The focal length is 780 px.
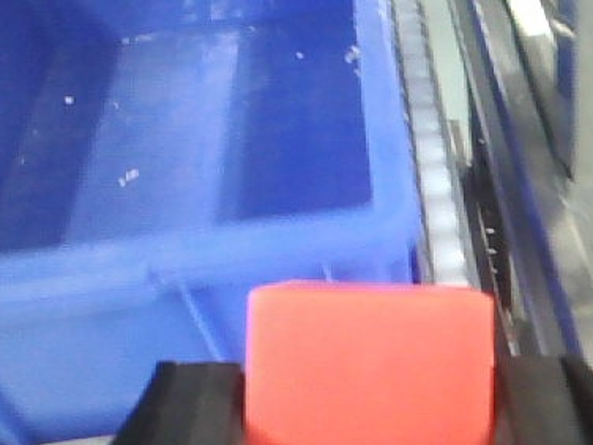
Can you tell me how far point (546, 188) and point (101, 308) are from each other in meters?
0.34

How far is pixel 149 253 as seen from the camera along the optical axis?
351mm

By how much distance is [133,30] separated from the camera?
2.557 feet

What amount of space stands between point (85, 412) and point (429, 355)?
0.39 meters

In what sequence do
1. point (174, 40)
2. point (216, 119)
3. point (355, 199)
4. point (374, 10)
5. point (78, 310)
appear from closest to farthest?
point (78, 310)
point (374, 10)
point (355, 199)
point (216, 119)
point (174, 40)

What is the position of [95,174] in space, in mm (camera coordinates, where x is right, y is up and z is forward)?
(-159, 39, 644)

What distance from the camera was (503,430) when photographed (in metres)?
0.10

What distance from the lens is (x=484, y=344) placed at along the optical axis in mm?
104

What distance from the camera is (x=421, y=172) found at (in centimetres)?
54.4

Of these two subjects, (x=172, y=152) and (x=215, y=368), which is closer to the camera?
(x=215, y=368)

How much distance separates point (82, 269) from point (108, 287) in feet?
0.04

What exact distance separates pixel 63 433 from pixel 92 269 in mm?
167

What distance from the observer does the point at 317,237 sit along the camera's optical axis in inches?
13.19

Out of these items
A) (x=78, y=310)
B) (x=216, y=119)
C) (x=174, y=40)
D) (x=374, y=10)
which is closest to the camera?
(x=78, y=310)

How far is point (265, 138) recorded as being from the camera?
64.1cm

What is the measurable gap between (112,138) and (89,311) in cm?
32.7

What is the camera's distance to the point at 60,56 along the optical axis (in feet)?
2.55

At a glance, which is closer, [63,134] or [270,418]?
[270,418]

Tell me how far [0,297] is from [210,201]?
24.3cm

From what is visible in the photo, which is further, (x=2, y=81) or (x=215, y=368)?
(x=2, y=81)

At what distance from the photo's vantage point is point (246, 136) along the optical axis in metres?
0.65

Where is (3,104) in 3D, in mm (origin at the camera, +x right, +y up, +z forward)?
(-241, 98, 676)

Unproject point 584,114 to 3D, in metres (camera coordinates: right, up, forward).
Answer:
(0.179, 0.067, 0.473)
